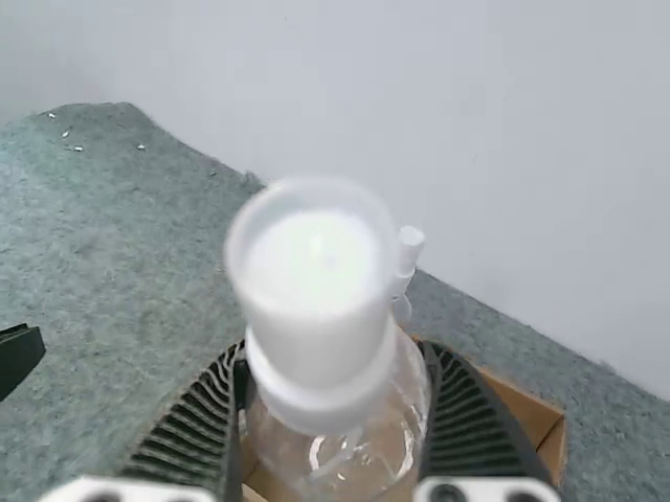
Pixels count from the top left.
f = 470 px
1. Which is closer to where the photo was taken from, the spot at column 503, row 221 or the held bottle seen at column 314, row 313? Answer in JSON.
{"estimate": "held bottle seen at column 314, row 313"}
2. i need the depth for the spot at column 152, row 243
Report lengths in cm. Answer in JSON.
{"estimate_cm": 46.5}
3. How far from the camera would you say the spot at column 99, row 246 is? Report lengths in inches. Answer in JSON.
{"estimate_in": 17.8}
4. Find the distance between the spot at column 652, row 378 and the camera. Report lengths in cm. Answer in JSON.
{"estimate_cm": 44.1}
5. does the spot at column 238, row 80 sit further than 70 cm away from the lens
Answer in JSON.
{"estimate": false}
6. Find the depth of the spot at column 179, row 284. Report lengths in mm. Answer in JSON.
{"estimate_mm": 435}
